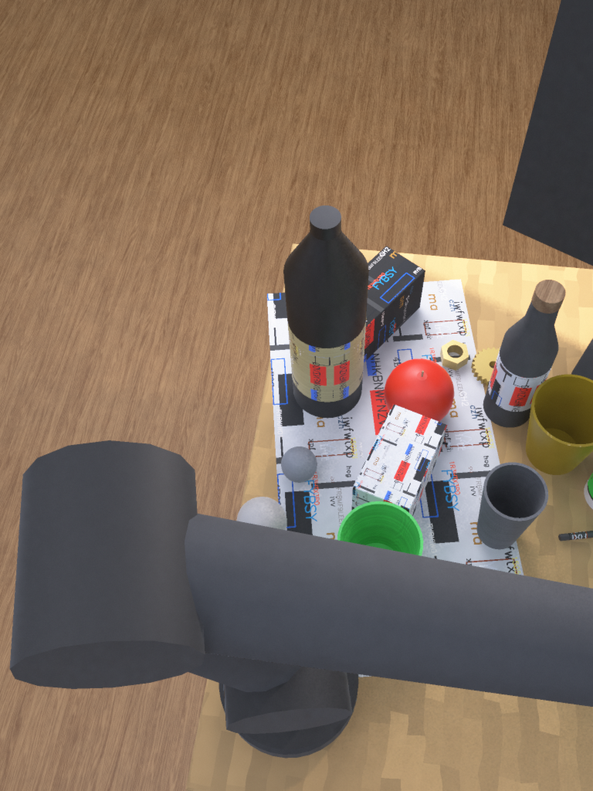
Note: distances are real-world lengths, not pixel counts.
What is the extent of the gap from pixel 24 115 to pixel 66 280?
0.692 meters

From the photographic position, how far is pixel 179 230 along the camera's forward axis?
2.207 meters

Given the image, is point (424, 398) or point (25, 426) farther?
point (25, 426)

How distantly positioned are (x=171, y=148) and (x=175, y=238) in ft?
1.158

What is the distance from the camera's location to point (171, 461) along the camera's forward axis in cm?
48.8

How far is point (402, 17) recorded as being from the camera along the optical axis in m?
2.649

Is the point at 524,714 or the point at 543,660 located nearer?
the point at 543,660

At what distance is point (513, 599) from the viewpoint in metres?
0.533

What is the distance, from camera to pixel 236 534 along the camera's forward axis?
1.606 feet

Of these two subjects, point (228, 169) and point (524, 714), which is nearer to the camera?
point (524, 714)

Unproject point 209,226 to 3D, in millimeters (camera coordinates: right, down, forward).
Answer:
(-240, -465, 2210)

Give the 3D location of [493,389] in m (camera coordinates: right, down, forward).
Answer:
(0.232, -0.007, 0.947)

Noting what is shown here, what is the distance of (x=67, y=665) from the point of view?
444 mm

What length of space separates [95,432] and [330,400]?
1064 mm

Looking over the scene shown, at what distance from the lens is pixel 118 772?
1513 mm

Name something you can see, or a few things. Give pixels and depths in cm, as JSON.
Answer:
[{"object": "cup", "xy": [564, 421], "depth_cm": 96.2}, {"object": "ball", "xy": [299, 464], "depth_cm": 92.5}]

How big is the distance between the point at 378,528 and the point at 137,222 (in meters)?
1.574

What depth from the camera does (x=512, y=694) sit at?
1.780ft
